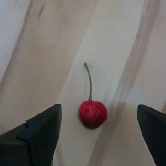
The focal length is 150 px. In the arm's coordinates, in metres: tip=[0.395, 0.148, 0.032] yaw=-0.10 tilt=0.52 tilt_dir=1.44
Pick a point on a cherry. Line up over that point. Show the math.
Cherry: pixel (92, 113)
Going straight down, the gripper lands at: (99, 110)
Offset right in the image ≈ -0.006 m
Offset up in the image ≈ -0.002 m
Image right, in the arm's axes = (cos(yaw), sin(yaw)) = (cos(-0.10), sin(-0.10)) = (0.995, -0.100)
Image up, in the arm's axes = (-sin(yaw), cos(yaw)) = (0.100, 0.995)
Move = offset right × image right + offset up × image up = -0.006 × (0.995, -0.100) + (-0.002) × (0.100, 0.995) = (-0.006, -0.001) m
Goal = tip + move = (0.395, 0.148) + (-0.006, -0.001) = (0.389, 0.147) m
Distance to move = √((-0.006)² + (-0.001)²) = 0.006 m
Lined up to begin with (within 0.02 m)? 0.006 < 0.02, so yes
